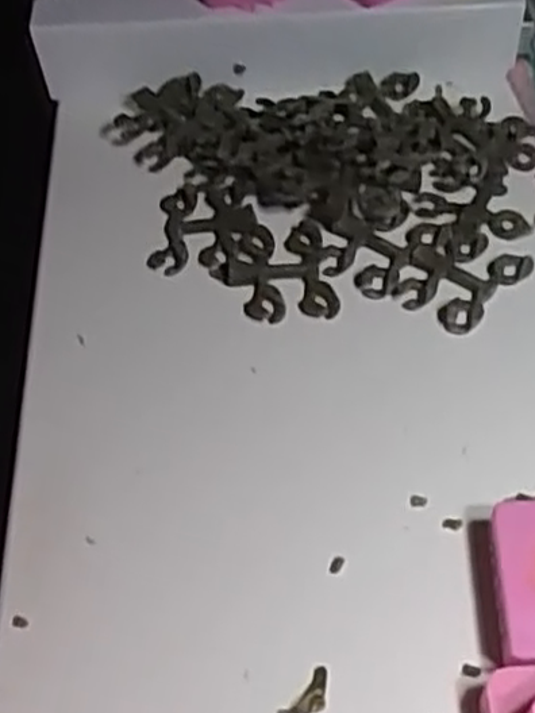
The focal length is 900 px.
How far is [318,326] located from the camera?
0.407 meters

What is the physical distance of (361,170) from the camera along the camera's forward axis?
0.434 m

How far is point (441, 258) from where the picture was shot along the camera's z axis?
0.416 metres

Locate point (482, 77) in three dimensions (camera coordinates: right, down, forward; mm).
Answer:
(122, -155, 505)

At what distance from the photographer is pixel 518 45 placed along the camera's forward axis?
19.65 inches

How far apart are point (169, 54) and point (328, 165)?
0.119 metres

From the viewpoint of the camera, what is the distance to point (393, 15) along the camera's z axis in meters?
0.480

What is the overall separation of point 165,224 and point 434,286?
0.138 m

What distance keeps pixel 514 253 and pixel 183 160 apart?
177 millimetres

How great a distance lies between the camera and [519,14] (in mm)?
484

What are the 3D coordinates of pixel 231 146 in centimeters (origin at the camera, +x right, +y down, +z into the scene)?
(-1.7, -10.6, 46.7)

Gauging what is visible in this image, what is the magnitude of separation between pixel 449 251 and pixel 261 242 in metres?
0.090

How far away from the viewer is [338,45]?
0.491 meters

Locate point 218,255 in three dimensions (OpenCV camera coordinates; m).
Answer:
(-0.022, -0.047, 0.430)

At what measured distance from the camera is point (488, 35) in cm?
49.2

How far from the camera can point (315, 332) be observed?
15.98 inches
